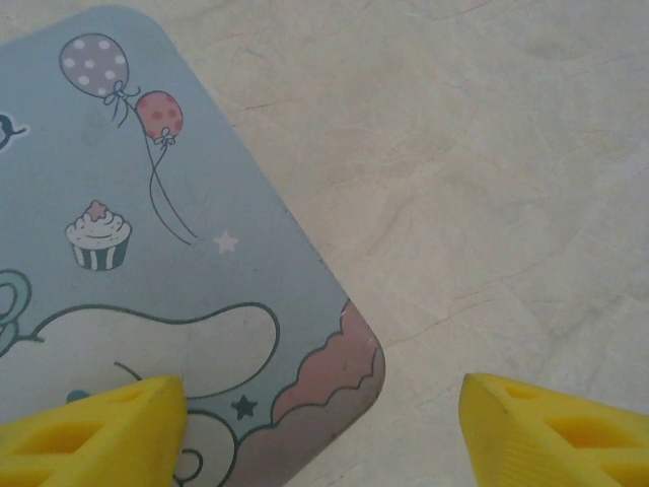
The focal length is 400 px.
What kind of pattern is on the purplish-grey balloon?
White polka dots
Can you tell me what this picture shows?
Two yellow gripper fingers are over a pale, marble-like surface, next to a blue-grey, round-cornered item printed with balloons, a cupcake, stars and part of a white cartoon character.
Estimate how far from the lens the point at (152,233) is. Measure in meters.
0.097
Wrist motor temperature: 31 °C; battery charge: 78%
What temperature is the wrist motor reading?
The wrist motor is reading 31 °C.
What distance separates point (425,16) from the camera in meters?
0.215
